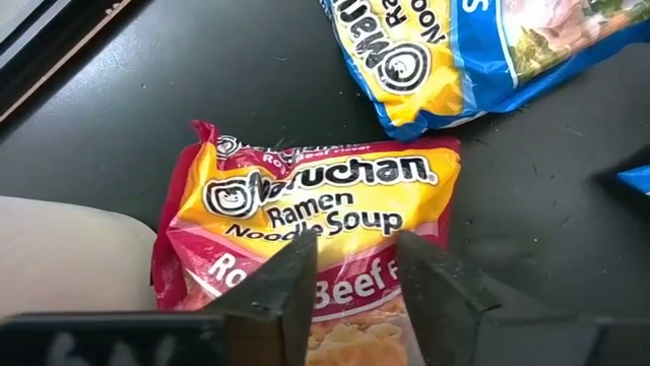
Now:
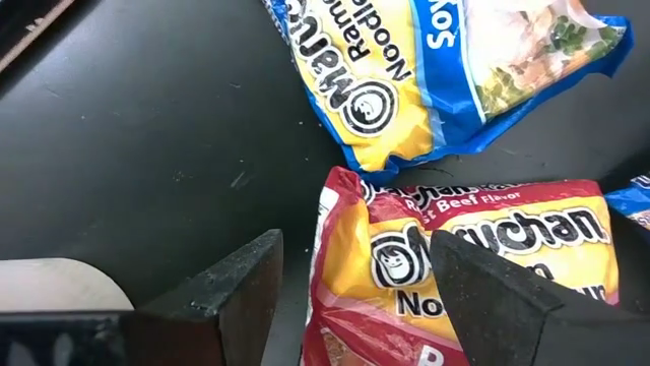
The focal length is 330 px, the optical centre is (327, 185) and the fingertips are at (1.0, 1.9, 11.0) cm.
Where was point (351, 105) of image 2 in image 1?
[386, 64]
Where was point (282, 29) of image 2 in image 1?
[326, 5]
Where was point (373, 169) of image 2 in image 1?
[403, 123]
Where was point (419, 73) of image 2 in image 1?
[453, 36]
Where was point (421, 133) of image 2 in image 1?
[452, 93]
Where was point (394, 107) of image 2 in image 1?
[427, 67]
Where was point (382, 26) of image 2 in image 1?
out of view
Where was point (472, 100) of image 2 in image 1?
[505, 60]
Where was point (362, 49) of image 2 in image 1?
[399, 15]
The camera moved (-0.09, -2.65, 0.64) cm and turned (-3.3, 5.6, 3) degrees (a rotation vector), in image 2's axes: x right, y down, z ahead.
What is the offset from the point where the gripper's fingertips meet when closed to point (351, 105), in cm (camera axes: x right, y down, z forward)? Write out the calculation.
In image 1: (386, 64)
Lens distortion: small
With the camera's turn undone = (386, 64) rotated by (3.3, -5.6, -3) degrees = (347, 41)
Shift in y = 41 - 105 = -64 px
Pixels from centre = 41 - 185 = -144 px
Depth = (focal length * move down - pixels from centre * move ahead) / shift = (330 * (-2.65) - (-144) * 0.64) / (-64) = (-874.5 - (-92.16)) / (-64) = -782.34 / (-64) = 12.2 cm
Right of the camera = (x - centre x) * depth / focal length = (351 - 327) * 12.2 / 330 = 0.9 cm
Down from the camera = (y - centre y) * depth / focal length = (105 - 185) * 12.2 / 330 = -3.0 cm
From the fingertips = (right, down, depth) - fingertips = (0.9, -3.0, 12.2) - (1.0, 1.9, 11.0) = (-0.1, -4.9, 1.2) cm
Would the fingertips close on that exact spot? no
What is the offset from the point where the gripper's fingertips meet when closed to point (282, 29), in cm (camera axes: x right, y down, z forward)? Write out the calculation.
In image 1: (326, 5)
Lens distortion: small
With the camera's turn undone = (326, 5) rotated by (3.3, -5.6, -3) degrees = (283, -21)
Shift in y = -21 - 29 = -50 px
Pixels from centre = -21 - 185 = -206 px
Depth = (focal length * move down - pixels from centre * move ahead) / shift = (330 * (-2.65) - (-206) * 0.64) / (-50) = (-874.5 - (-131.84)) / (-50) = -742.66 / (-50) = 14.9 cm
Right of the camera = (x - centre x) * depth / focal length = (282 - 327) * 14.9 / 330 = -2.0 cm
Down from the camera = (y - centre y) * depth / focal length = (29 - 185) * 14.9 / 330 = -7.0 cm
From the fingertips = (right, down, depth) - fingertips = (-2.0, -7.0, 14.9) - (1.0, 1.9, 11.0) = (-3.0, -8.9, 3.9) cm
Would the fingertips close on that exact spot? no
